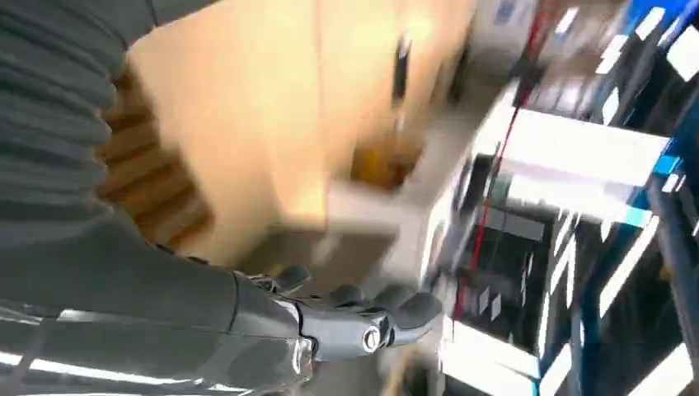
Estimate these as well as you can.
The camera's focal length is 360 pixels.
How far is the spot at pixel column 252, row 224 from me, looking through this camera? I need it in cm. 64.1 cm.
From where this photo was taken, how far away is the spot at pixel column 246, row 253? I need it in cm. 63.9 cm.
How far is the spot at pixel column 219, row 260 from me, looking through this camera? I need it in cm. 58.9 cm.
